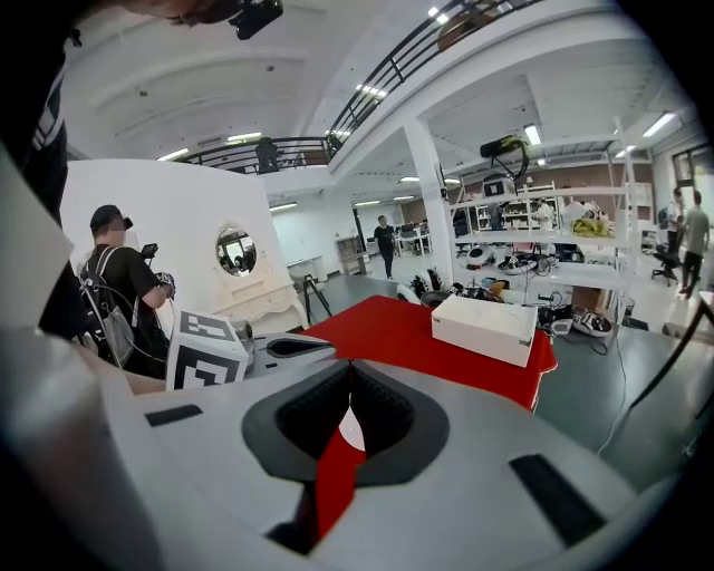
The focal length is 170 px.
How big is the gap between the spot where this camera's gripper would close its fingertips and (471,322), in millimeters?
361

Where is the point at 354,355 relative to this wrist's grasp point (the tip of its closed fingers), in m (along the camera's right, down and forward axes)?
(0.006, 0.166, 0.363)

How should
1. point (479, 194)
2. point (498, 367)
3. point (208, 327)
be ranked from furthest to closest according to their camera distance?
point (479, 194) > point (498, 367) > point (208, 327)

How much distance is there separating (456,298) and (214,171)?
2553mm

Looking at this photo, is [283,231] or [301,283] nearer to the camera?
[301,283]

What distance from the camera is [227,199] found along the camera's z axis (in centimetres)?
156.4

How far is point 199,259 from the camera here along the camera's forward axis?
4.729 feet

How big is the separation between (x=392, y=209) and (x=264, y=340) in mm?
6774

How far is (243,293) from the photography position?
5.693 feet

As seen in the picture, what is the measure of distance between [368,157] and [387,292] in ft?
8.102

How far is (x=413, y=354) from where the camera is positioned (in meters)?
0.408

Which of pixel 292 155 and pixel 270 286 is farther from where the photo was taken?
pixel 292 155

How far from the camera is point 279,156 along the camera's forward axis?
3.356 meters

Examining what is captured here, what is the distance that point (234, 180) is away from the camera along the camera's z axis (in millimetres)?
1595

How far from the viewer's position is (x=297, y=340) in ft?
0.792

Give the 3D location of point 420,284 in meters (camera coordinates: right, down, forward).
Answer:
(0.814, 0.057, 2.018)

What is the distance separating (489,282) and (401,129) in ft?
8.523

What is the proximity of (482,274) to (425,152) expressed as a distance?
165.3 centimetres

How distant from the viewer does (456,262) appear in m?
2.091

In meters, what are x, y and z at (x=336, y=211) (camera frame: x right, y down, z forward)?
(-0.569, -2.161, 5.042)

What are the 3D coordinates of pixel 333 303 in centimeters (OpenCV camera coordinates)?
(-39.8, 43.5, 307.6)

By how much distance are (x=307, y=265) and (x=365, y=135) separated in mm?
3498

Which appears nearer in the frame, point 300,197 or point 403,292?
point 403,292

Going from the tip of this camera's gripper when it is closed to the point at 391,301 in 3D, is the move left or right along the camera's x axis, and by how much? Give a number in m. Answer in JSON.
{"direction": "right", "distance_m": 0.171}

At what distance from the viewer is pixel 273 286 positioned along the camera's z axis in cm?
194.3

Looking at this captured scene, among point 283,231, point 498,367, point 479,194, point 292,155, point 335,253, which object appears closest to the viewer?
point 498,367

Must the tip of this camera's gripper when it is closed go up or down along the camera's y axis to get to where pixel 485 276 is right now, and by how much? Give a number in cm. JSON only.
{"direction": "up", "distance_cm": 10.5}
